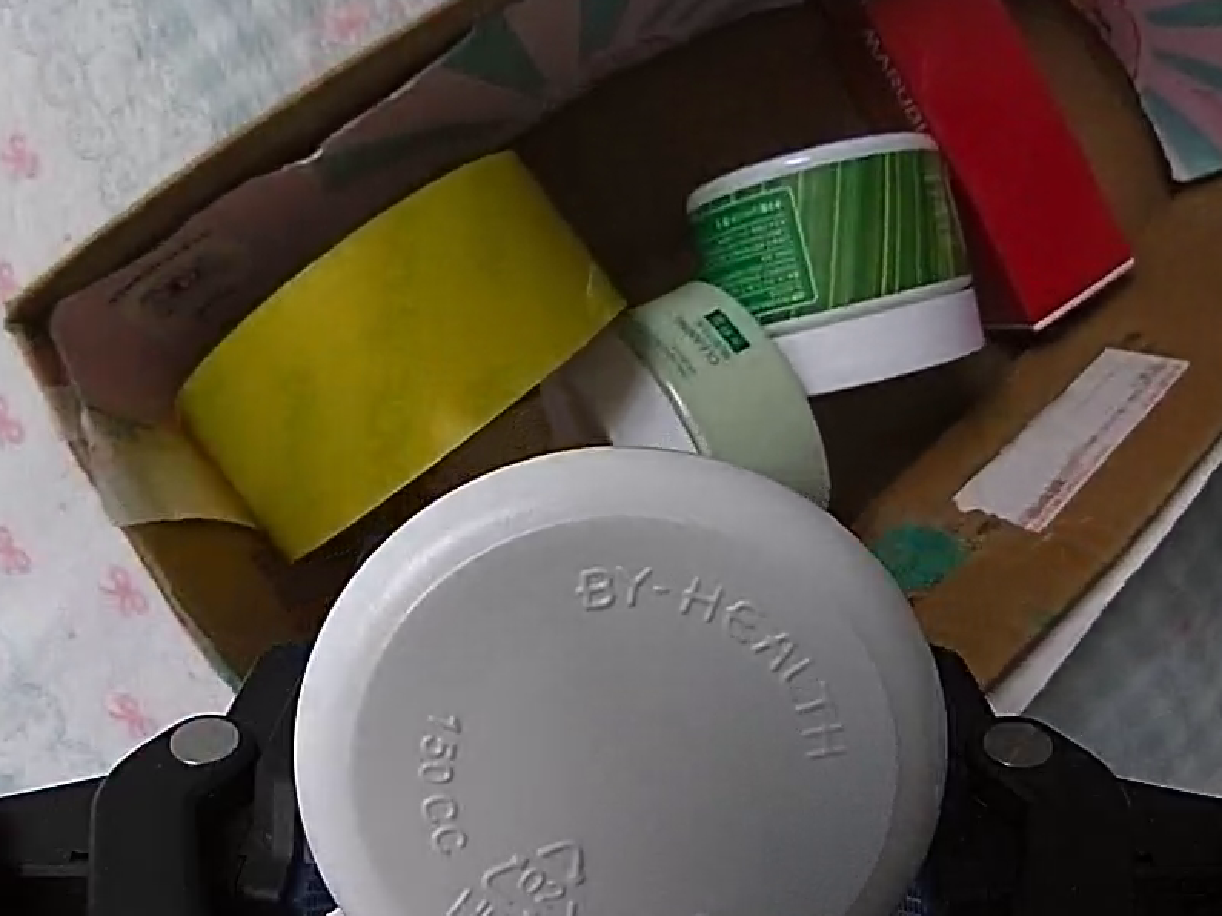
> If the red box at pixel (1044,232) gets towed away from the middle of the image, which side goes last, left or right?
Left.
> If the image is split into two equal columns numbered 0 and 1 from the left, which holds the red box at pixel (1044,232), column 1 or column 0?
Column 1.
